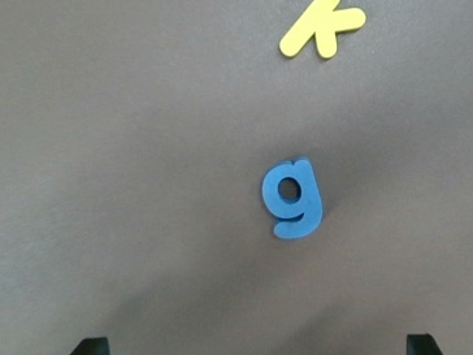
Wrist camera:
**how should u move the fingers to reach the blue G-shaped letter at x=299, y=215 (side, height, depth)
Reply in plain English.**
From the current fingertip position, the blue G-shaped letter at x=299, y=215 is reached by moving 14mm to the right, 29mm up and 59mm forward.

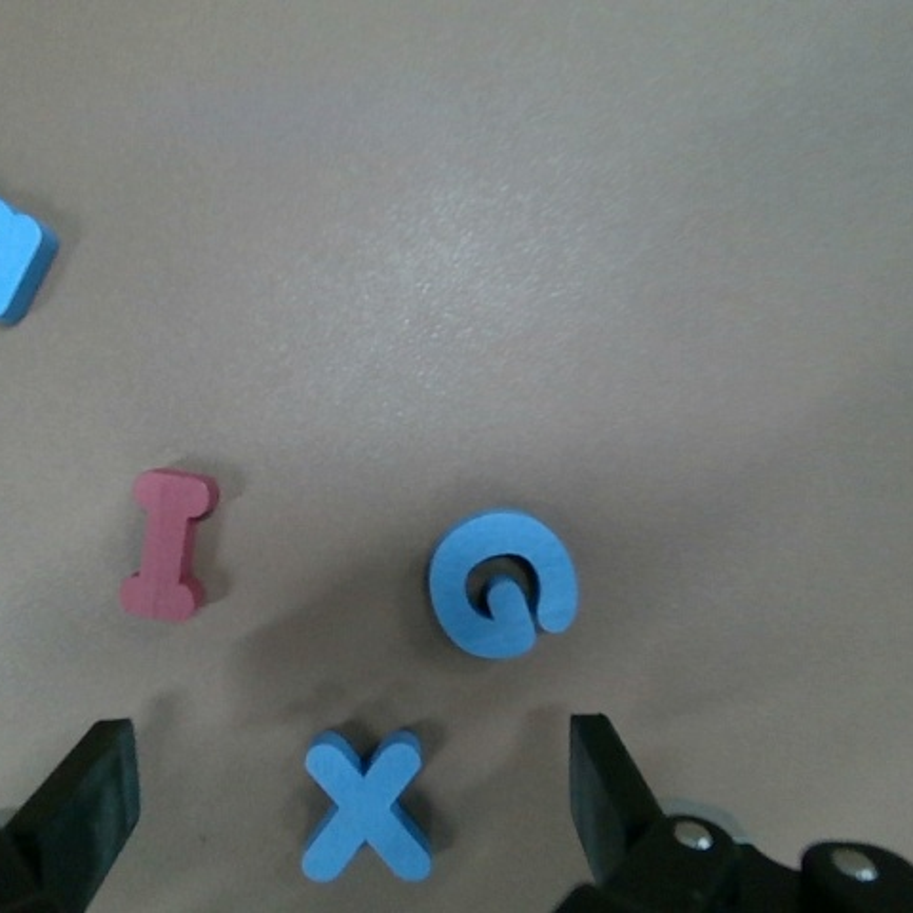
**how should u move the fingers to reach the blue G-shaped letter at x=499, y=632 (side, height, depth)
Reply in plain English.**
From the current fingertip position, the blue G-shaped letter at x=499, y=632 is reached by moving 32mm to the right, 23mm up and 2mm back.

